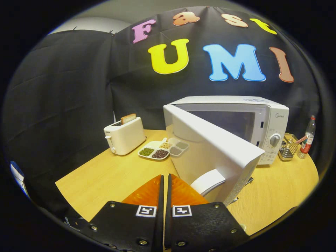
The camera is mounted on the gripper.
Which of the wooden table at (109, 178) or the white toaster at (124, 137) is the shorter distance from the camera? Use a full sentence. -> Between the wooden table at (109, 178) and the white toaster at (124, 137), the lens is nearest to the wooden table.
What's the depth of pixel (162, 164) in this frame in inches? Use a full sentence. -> From the lens, pixel (162, 164) is about 16.7 inches away.
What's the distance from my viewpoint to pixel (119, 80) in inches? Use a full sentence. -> The image puts pixel (119, 80) at a depth of 33.0 inches.
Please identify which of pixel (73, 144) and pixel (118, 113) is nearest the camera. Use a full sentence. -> Weighing pixel (73, 144) against pixel (118, 113) for camera distance, the nearer is pixel (73, 144).
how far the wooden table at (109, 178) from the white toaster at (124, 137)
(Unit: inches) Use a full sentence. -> distance from the wooden table at (109, 178) to the white toaster at (124, 137) is roughly 9.1 inches
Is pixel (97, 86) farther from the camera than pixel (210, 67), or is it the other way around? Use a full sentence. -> Depth comparison of pixel (97, 86) and pixel (210, 67): the farther is pixel (97, 86).
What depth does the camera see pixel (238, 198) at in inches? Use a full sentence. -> The camera's distance to pixel (238, 198) comes out to 7.8 inches.
